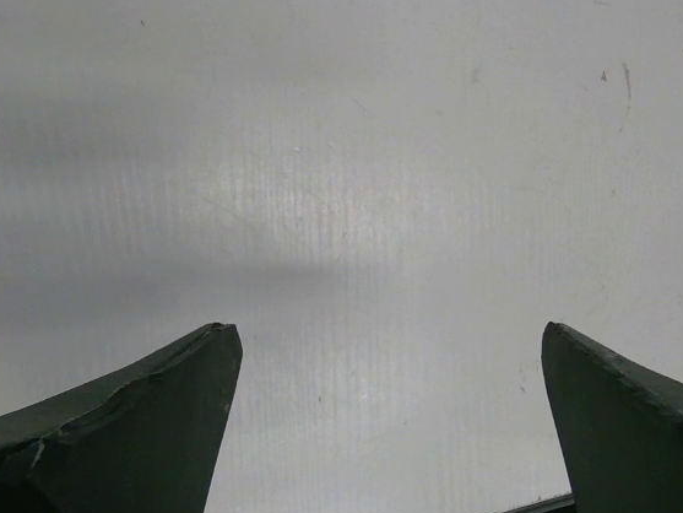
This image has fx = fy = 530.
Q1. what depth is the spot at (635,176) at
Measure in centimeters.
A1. 27.6 cm, roughly.

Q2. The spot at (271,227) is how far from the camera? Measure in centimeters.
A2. It's roughly 22.4 cm from the lens.

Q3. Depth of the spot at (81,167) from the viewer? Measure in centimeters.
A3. The depth is 20.2 cm.

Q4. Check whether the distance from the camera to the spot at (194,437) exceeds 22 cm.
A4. No

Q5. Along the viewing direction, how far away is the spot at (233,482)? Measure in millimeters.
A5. I'd estimate 231 mm.

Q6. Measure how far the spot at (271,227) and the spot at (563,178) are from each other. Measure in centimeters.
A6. approx 14.9 cm

